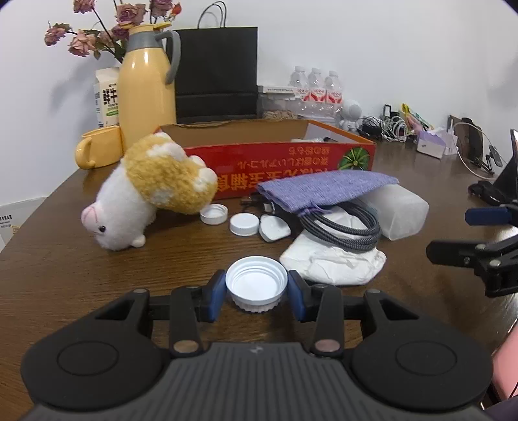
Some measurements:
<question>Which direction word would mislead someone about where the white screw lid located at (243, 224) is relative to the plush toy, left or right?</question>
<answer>Left.</answer>
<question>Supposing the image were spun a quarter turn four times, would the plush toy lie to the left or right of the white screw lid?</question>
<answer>Left.</answer>
